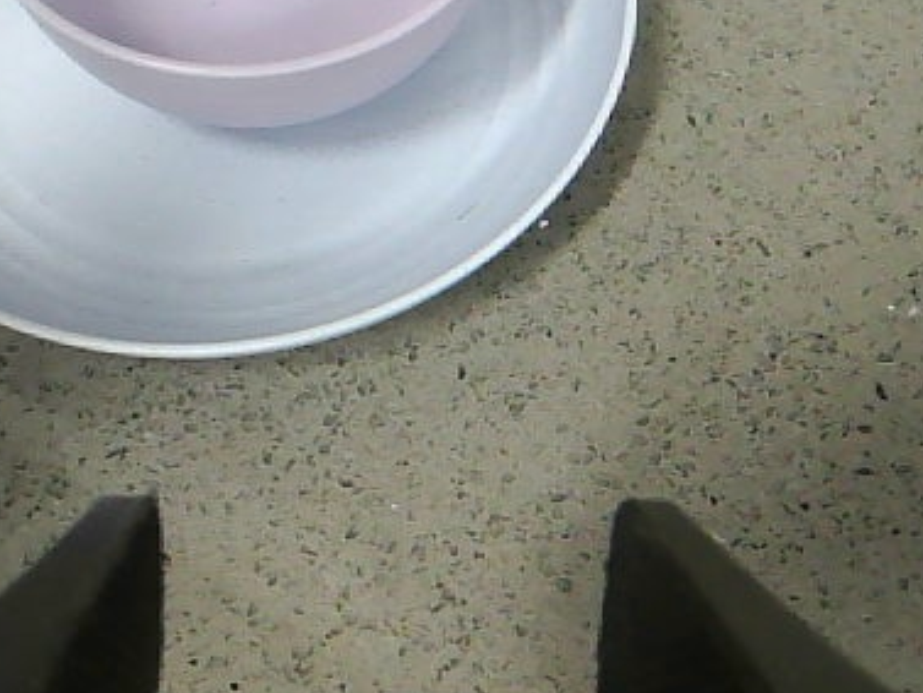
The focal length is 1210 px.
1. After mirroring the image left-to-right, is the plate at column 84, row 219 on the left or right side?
right
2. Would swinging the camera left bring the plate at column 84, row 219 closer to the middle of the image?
yes
